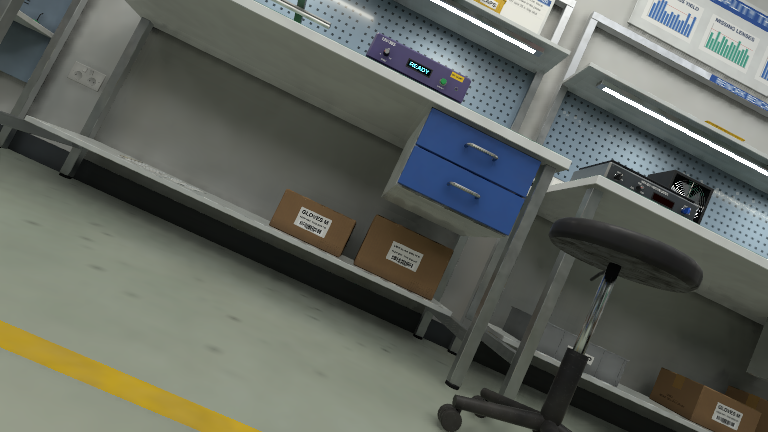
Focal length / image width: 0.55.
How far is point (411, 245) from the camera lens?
1.693m

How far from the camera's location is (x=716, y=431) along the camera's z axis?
1.801m

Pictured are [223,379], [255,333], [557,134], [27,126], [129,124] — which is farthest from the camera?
[557,134]

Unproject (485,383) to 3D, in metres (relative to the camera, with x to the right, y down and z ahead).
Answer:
(0.397, 0.655, 1.681)

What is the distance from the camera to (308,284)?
202.5cm

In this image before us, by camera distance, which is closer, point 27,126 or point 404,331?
point 27,126

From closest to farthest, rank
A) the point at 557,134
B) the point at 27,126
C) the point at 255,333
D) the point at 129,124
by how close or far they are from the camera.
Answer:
1. the point at 255,333
2. the point at 27,126
3. the point at 129,124
4. the point at 557,134

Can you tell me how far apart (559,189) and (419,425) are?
1.066m

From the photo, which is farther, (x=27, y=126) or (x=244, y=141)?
(x=244, y=141)

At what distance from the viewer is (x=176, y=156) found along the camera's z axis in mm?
1994

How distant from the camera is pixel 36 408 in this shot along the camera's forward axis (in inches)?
17.69

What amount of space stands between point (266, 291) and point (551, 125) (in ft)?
5.112

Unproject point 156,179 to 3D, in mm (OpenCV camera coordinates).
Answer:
(-815, -131, 1541)

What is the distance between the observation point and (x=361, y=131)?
2.081m

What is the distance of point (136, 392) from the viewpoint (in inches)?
21.97

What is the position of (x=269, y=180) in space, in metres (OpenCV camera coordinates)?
(-0.541, -0.168, 2.032)

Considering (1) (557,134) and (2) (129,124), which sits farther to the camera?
(1) (557,134)

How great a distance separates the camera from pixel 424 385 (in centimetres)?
123.9

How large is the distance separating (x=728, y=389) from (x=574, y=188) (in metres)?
1.452

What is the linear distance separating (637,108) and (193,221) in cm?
212.6

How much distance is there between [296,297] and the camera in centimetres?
163.0

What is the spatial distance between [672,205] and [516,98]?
0.913 metres

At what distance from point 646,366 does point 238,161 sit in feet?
7.430
